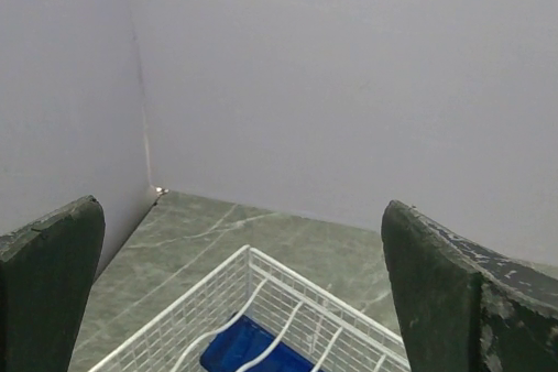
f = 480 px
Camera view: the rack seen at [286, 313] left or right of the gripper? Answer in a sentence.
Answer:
Measured against the claw, the rack seen at [286, 313] lies right.
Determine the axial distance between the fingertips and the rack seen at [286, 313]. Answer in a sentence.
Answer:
Projected onto the approach axis, the distance from the fingertips to the rack seen at [286, 313] comes to 7.5 centimetres.
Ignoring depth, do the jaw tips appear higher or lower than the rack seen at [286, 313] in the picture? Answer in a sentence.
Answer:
The jaw tips are higher in the picture.
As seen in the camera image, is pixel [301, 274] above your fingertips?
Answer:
No.
